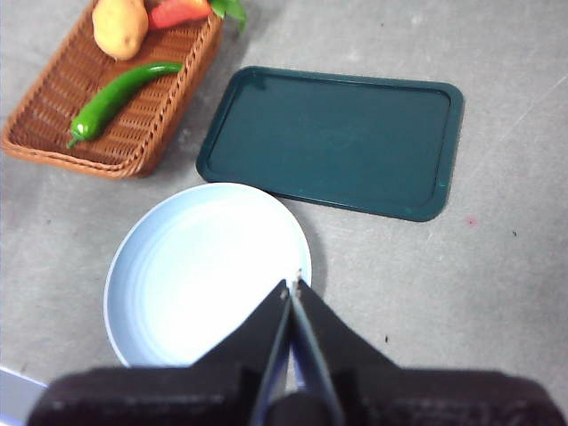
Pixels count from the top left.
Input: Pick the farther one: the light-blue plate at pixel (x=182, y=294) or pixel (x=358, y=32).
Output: pixel (x=358, y=32)
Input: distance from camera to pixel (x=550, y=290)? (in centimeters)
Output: 33.1
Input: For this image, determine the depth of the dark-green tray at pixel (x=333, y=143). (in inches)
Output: 16.9
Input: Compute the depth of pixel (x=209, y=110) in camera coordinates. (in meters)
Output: 0.488
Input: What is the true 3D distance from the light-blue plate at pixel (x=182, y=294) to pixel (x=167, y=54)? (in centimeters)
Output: 32.0
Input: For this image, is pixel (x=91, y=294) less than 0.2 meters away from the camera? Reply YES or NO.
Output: NO.
